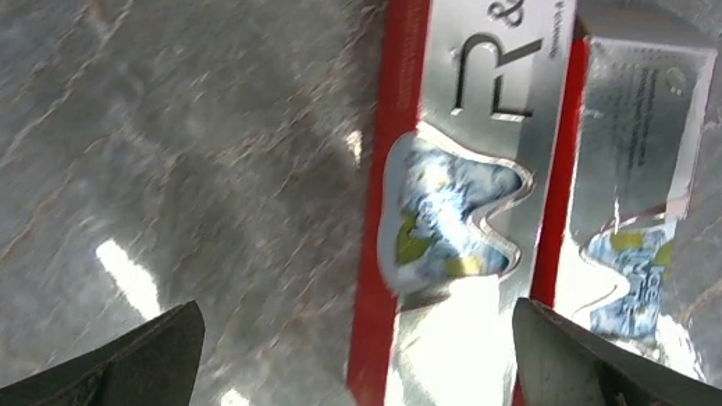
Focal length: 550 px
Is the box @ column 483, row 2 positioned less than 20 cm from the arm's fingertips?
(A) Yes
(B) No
(A) Yes
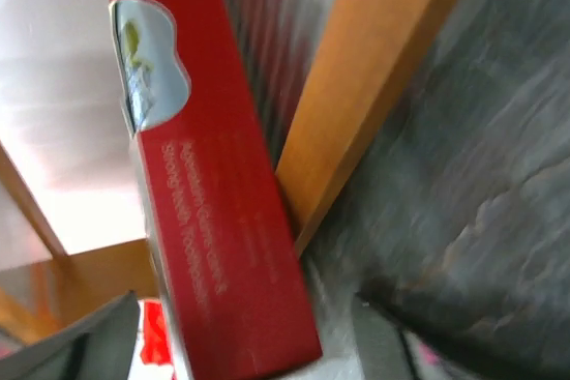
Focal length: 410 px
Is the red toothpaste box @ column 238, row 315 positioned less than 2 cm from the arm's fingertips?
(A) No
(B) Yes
(A) No
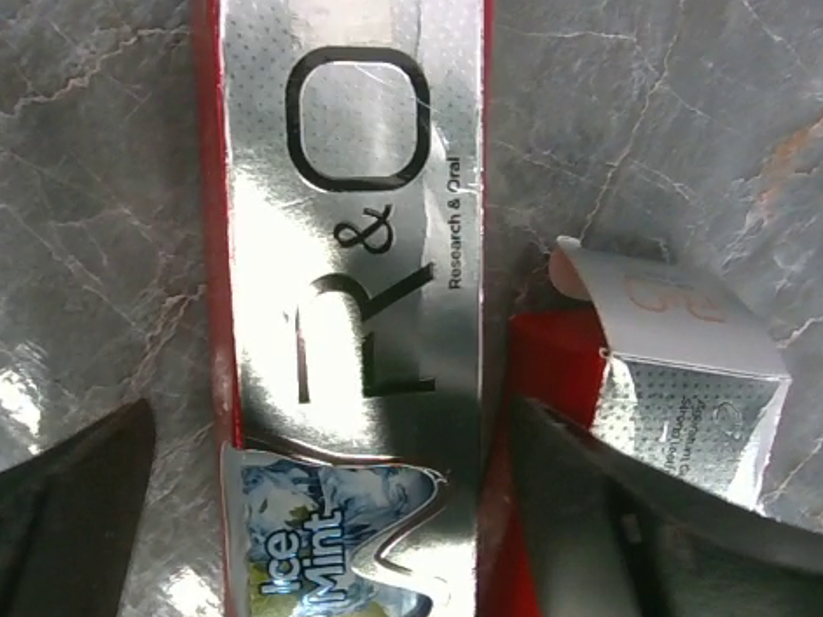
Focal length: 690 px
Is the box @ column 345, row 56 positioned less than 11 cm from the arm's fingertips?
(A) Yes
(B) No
(A) Yes
